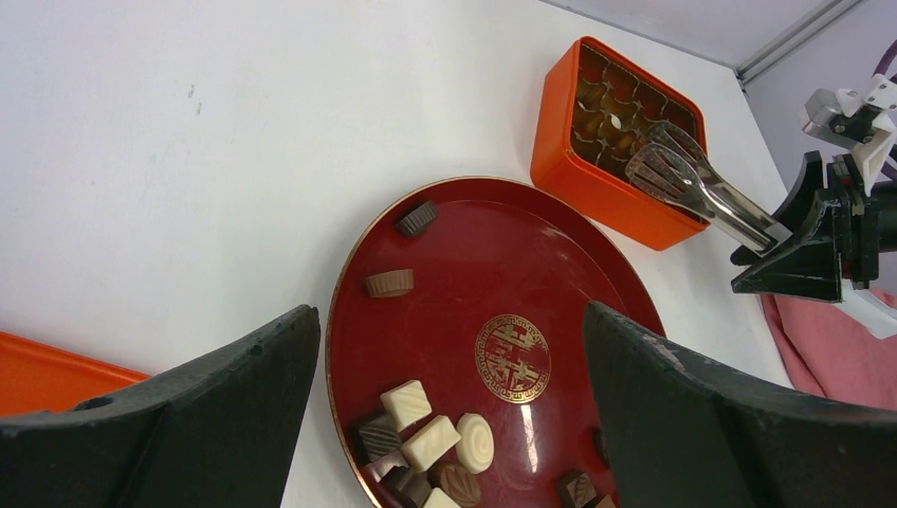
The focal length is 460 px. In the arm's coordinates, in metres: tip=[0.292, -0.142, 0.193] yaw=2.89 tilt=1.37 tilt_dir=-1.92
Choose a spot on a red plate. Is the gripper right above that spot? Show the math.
Red plate: pixel (512, 261)
Going straight down, the gripper lands at: (339, 396)
Gap right in the image: about 0.138 m
Gap up in the image: about 0.123 m
Image right, in the arm's axes = (cos(yaw), sin(yaw)) = (cos(2.89), sin(2.89)) = (-0.969, 0.249)
Image up, in the arm's axes = (-sin(yaw), cos(yaw)) = (-0.249, -0.969)
Move = gap right * image right + gap up * image up = 0.138 * (-0.969, 0.249) + 0.123 * (-0.249, -0.969) = (-0.164, -0.085) m
New position = tip + move = (0.292, -0.142) + (-0.164, -0.085) = (0.128, -0.227) m
Length of the move = sqrt((-0.164)^2 + (-0.085)^2) = 0.185 m
Lined up (within 0.02 m)? 0.185 >= 0.02, so no
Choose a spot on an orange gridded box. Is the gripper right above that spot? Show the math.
Orange gridded box: pixel (599, 85)
Going straight down, the gripper lands at: (339, 396)
Gap right in the image: about 0.239 m
Gap up in the image: about 0.337 m
Image right, in the arm's axes = (cos(yaw), sin(yaw)) = (cos(2.89), sin(2.89)) = (-0.969, 0.249)
Image up, in the arm's axes = (-sin(yaw), cos(yaw)) = (-0.249, -0.969)
Move = gap right * image right + gap up * image up = 0.239 * (-0.969, 0.249) + 0.337 * (-0.249, -0.969) = (-0.316, -0.267) m
New position = tip + move = (0.292, -0.142) + (-0.316, -0.267) = (-0.024, -0.409) m
Length of the move = sqrt((-0.316)^2 + (-0.267)^2) = 0.414 m
Lined up (within 0.02 m)? 0.414 >= 0.02, so no
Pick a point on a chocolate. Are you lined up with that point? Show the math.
Chocolate: pixel (450, 475)
Going straight down, the gripper lands at: (339, 396)
Gap right in the image: about 0.075 m
Gap up in the image: about -0.046 m
Image right, in the arm's axes = (cos(yaw), sin(yaw)) = (cos(2.89), sin(2.89)) = (-0.969, 0.249)
Image up, in the arm's axes = (-sin(yaw), cos(yaw)) = (-0.249, -0.969)
Move = gap right * image right + gap up * image up = 0.075 * (-0.969, 0.249) + (-0.046) * (-0.249, -0.969) = (-0.061, 0.063) m
New position = tip + move = (0.292, -0.142) + (-0.061, 0.063) = (0.231, -0.079) m
Length of the move = sqrt((-0.061)^2 + 0.063^2) = 0.088 m
Lined up (within 0.02 m)? 0.088 >= 0.02, so no
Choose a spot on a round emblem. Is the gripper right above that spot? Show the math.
Round emblem: pixel (512, 346)
Going straight down, the gripper lands at: (339, 396)
Gap right in the image: about 0.133 m
Gap up in the image: about 0.048 m
Image right, in the arm's axes = (cos(yaw), sin(yaw)) = (cos(2.89), sin(2.89)) = (-0.969, 0.249)
Image up, in the arm's axes = (-sin(yaw), cos(yaw)) = (-0.249, -0.969)
Move = gap right * image right + gap up * image up = 0.133 * (-0.969, 0.249) + 0.048 * (-0.249, -0.969) = (-0.141, -0.013) m
New position = tip + move = (0.292, -0.142) + (-0.141, -0.013) = (0.151, -0.155) m
Length of the move = sqrt((-0.141)^2 + (-0.013)^2) = 0.142 m
Lined up (within 0.02 m)? 0.142 >= 0.02, so no
